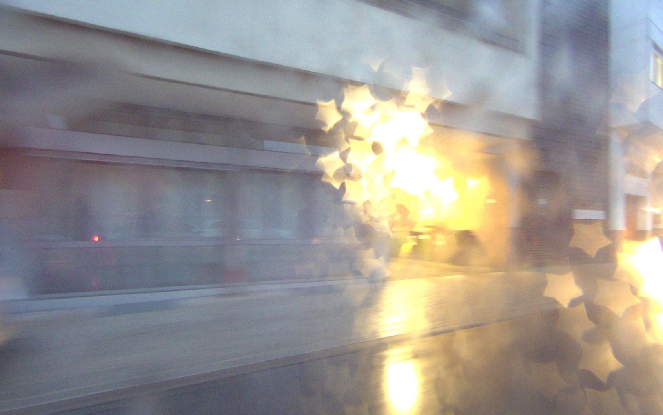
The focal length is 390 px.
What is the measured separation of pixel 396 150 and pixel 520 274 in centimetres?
446

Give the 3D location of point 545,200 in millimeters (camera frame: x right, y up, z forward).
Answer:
(6478, 211, 11372)

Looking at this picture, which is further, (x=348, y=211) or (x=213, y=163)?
(x=348, y=211)

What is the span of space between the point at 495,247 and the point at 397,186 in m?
5.09

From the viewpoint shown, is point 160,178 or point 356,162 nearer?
point 160,178

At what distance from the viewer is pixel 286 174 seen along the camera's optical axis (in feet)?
26.3

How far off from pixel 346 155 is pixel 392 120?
128cm

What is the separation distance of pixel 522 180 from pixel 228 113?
8057 mm

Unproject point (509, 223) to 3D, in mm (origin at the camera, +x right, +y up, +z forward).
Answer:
(4958, -409, 10525)

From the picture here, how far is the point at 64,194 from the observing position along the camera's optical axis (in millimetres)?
6243

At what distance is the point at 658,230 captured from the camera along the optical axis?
1666 centimetres

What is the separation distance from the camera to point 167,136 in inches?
267

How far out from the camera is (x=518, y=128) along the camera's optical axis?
830cm

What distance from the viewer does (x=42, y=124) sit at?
597 centimetres

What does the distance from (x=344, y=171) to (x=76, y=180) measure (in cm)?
463

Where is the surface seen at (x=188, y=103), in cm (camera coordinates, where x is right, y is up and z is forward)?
(-240, 167, 663)

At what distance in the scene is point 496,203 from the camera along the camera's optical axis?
10796 mm

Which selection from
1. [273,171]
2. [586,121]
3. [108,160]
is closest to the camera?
[108,160]

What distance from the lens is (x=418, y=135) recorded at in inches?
344

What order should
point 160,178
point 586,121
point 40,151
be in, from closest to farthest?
point 40,151 < point 160,178 < point 586,121

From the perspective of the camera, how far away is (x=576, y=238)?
1169cm

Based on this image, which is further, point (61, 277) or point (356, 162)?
point (356, 162)

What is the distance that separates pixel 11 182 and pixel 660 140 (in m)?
19.9
